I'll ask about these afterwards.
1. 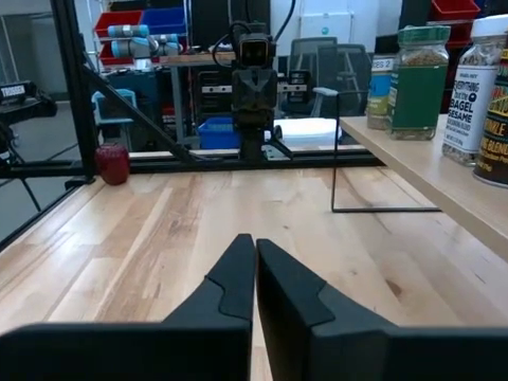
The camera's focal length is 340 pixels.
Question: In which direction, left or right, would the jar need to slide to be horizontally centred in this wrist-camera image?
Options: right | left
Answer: left

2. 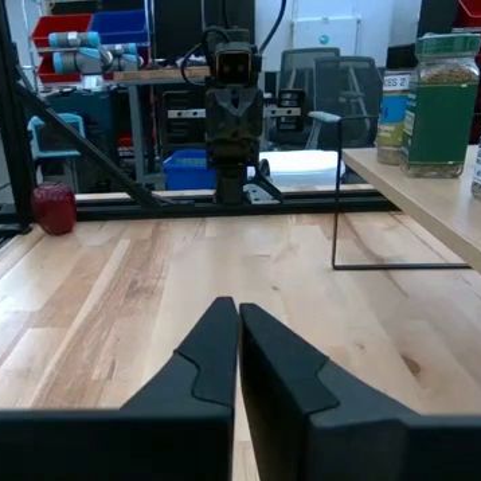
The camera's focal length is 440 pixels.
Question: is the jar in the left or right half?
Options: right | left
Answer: right

